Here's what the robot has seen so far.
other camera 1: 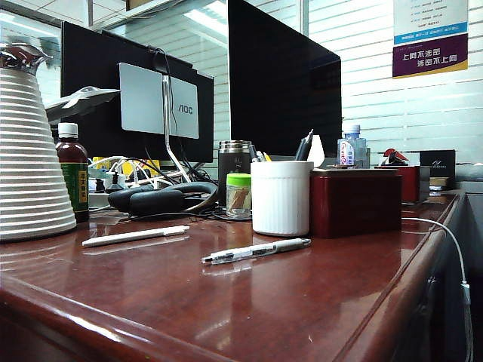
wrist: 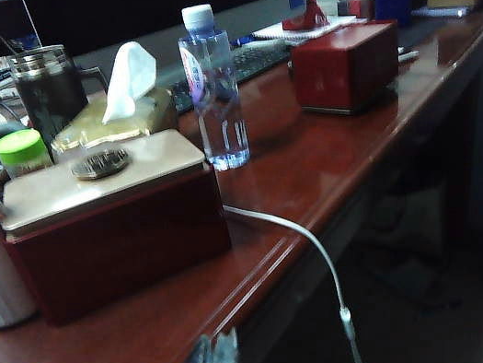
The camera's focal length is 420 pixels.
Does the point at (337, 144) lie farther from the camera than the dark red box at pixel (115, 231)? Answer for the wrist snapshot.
yes
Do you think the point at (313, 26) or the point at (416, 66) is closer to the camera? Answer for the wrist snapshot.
the point at (416, 66)
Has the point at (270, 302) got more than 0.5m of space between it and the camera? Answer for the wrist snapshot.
no
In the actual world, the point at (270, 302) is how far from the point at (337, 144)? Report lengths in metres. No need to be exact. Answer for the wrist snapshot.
0.26m
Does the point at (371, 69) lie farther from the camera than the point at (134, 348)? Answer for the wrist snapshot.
yes
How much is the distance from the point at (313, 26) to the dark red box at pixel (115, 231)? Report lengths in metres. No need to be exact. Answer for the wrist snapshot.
0.93m
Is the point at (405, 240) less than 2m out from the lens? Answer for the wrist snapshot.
yes
